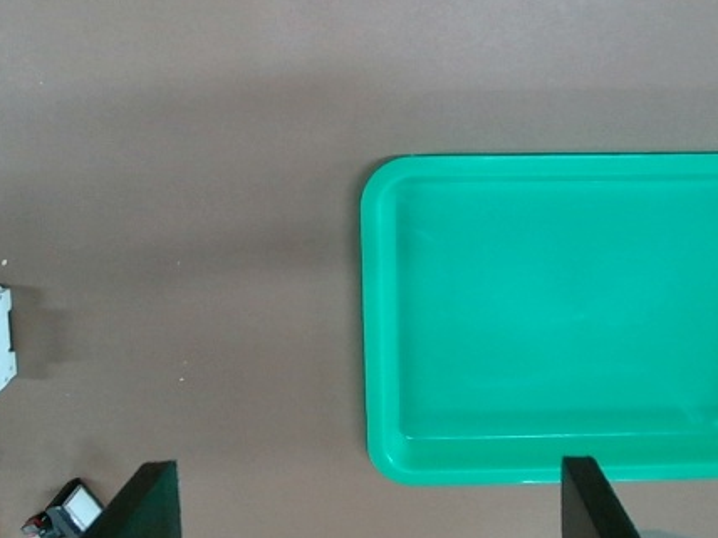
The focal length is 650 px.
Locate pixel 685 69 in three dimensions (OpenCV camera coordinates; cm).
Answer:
(22.8, -14.0, 42.9)

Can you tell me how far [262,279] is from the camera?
500 millimetres

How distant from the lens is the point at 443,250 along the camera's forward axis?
1.589ft

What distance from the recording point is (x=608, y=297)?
488 mm

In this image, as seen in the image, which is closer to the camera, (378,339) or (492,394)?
(378,339)

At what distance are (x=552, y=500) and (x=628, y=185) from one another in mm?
277

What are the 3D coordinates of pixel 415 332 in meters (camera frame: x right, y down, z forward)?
(0.044, 0.049, 0.508)

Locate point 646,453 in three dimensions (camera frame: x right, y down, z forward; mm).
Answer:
(233, 150, 515)

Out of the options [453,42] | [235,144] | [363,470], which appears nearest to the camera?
[453,42]

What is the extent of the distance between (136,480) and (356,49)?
35.8cm

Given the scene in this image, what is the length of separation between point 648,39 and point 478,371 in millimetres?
277

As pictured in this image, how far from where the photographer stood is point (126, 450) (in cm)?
55.7

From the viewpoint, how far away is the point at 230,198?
0.481 meters

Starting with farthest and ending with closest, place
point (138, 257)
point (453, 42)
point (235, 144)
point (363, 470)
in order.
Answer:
point (363, 470), point (138, 257), point (235, 144), point (453, 42)

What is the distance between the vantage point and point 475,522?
0.562 metres

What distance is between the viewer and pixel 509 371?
0.514 m

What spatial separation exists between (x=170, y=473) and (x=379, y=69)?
1.152 feet

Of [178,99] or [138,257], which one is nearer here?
[178,99]

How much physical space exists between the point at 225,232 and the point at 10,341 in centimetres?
19.5

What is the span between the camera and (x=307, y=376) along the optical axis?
0.525 meters

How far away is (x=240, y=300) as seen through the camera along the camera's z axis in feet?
1.664

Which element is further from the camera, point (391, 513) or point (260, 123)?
point (391, 513)

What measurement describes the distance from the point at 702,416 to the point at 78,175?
52.2 cm
